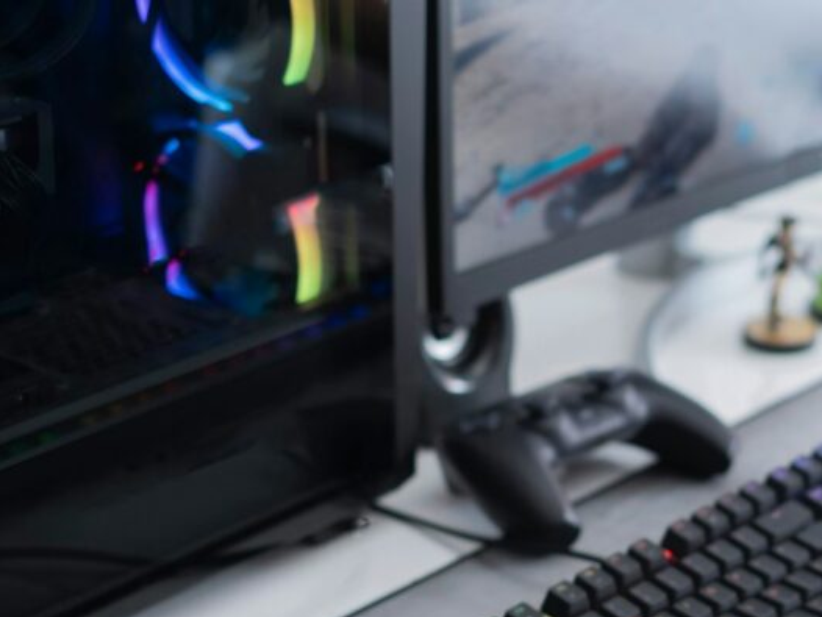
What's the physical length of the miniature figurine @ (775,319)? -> End to end, the miniature figurine @ (775,319) spans about 0.08m.
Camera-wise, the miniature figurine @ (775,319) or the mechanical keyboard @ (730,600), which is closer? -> Weighing the miniature figurine @ (775,319) against the mechanical keyboard @ (730,600) for camera distance, the nearer is the mechanical keyboard.
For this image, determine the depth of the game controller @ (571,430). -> The game controller @ (571,430) lies at roughly 1.38m from the camera.
